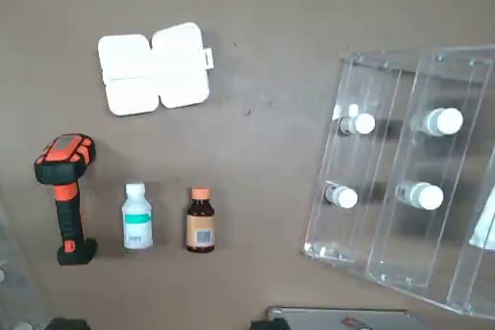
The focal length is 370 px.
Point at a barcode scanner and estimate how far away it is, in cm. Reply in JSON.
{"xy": [66, 202], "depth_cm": 52.0}
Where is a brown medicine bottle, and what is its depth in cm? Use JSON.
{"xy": [201, 222], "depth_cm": 56.0}
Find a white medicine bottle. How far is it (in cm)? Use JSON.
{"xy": [136, 217], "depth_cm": 56.0}
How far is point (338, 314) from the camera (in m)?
0.61
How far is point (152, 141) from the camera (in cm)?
57.8
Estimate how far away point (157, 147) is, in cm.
58.0
